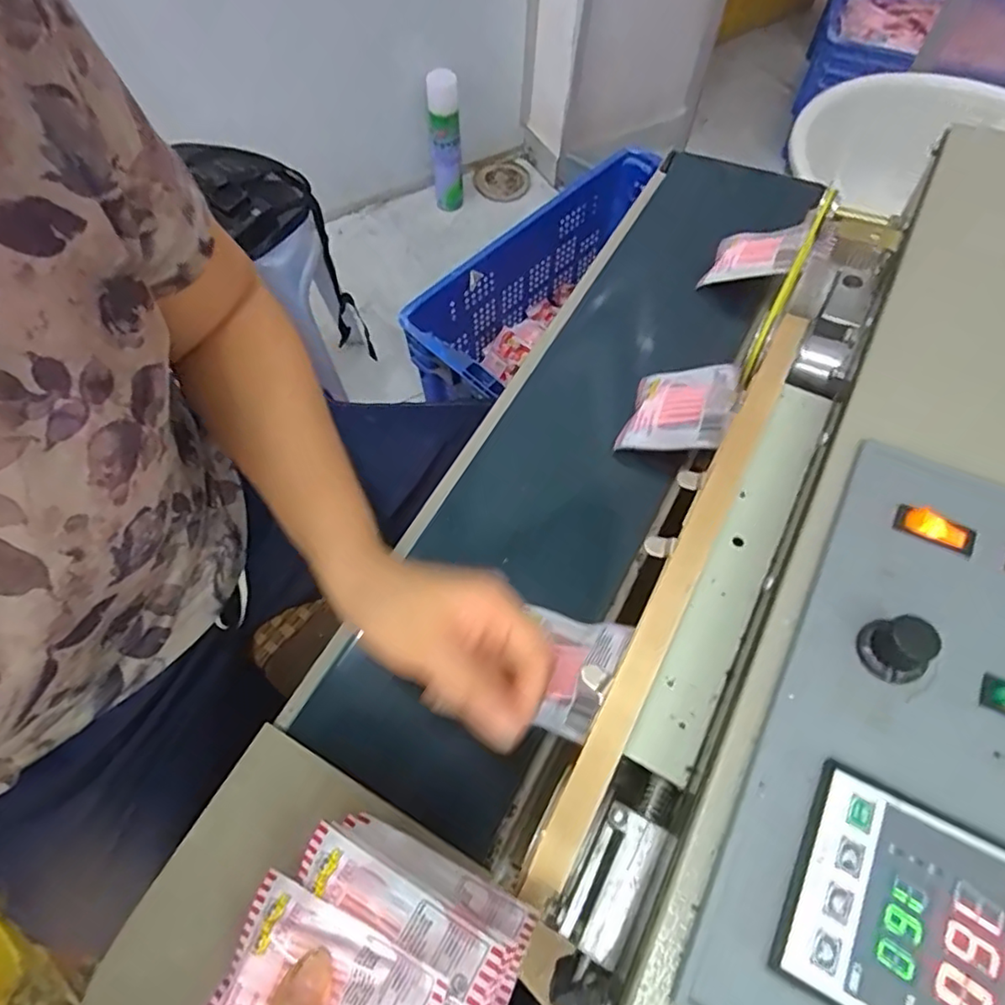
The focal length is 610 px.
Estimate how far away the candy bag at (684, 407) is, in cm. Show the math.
Edges: (614, 449), (737, 368)
True span ≈ 10.1 cm
Apparent span = √((737 − 614)² + (449 − 368)²) = 147 px
Depth = focal length × true span / apparent span = 610 × 10.1 / 147 = 41.9 cm
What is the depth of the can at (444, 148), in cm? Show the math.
Edges: (440, 68), (448, 211)
True span ≈ 32.3 cm
Apparent span = √((448 − 440)² + (211 − 68)²) = 143 px
Depth = focal length × true span / apparent span = 610 × 32.3 / 143 = 137.8 cm
